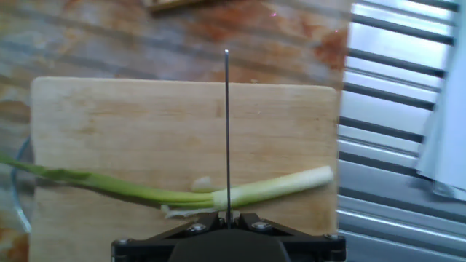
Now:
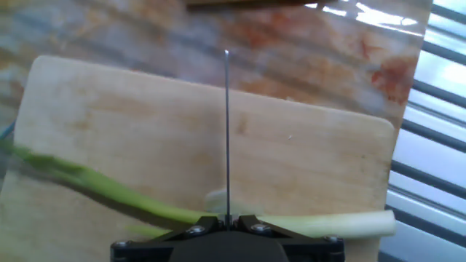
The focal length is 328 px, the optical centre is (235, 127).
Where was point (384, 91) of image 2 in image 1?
[327, 62]
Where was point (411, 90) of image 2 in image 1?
[347, 57]
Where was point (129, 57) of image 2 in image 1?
[112, 65]
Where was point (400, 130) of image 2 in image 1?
[343, 92]
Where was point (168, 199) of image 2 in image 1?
[170, 178]
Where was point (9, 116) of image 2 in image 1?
[22, 131]
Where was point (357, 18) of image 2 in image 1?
[298, 2]
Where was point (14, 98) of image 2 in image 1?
[22, 116]
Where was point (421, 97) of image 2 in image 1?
[356, 61]
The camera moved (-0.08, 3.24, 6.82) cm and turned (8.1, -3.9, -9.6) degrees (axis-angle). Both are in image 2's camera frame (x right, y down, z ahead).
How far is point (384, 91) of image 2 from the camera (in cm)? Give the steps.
Match in image 1: (327, 62)
Lens distortion: small
With the camera's turn undone = (327, 62) rotated by (-8.1, 3.9, 9.6) degrees = (356, 126)
Parallax in y = 126 − 91 = 35 px
Pixels from centre = 126 − 127 = -1 px
Depth = (focal length × move down − pixels from centre × move ahead) ÷ parallax = (328 × 3.24 − (-1) × 6.82) ÷ 35 = (1062.72 − (-6.82)) ÷ 35 = 1069.54 ÷ 35 = 30.6 cm
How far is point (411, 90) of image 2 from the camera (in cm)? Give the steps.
Match in image 1: (347, 57)
Lens distortion: small
With the camera's turn undone = (347, 57) rotated by (-8.1, 3.9, 9.6) degrees = (377, 125)
Parallax in y = 125 − 90 = 35 px
Pixels from centre = 125 − 127 = -2 px
Depth = (focal length × move down − pixels from centre × move ahead) ÷ parallax = (328 × 3.24 − (-2) × 6.82) ÷ 35 = (1062.72 − (-13.64)) ÷ 35 = 1076.36 ÷ 35 = 30.8 cm
